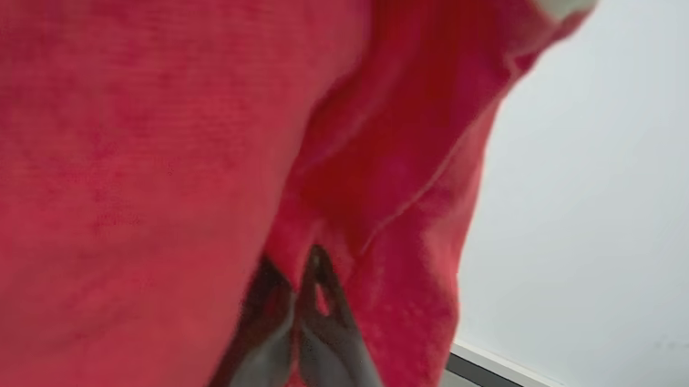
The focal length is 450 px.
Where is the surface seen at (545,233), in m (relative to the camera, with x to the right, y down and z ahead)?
(0.275, 0.056, 0.636)

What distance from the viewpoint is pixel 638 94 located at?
536 millimetres

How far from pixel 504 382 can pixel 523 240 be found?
0.845ft

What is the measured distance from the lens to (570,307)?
25.46 inches

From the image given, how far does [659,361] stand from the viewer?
23.75 inches

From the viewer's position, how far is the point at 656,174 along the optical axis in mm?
548

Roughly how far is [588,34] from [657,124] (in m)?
0.13

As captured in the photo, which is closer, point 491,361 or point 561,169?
point 561,169

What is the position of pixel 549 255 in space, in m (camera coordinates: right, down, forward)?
(0.284, 0.088, 0.642)

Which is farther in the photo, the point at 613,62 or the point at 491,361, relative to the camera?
the point at 491,361

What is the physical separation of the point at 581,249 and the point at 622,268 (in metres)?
0.05

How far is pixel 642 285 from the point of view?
58.9 cm

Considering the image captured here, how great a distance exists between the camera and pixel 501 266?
0.68m

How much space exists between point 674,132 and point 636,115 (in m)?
0.04

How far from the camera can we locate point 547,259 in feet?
2.12

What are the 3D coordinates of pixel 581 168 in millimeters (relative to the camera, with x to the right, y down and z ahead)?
(298, -32, 590)

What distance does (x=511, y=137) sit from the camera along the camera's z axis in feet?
2.04

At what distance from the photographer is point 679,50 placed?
1.662 feet

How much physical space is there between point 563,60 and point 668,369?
1.410 feet

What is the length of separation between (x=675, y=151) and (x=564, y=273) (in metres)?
0.20
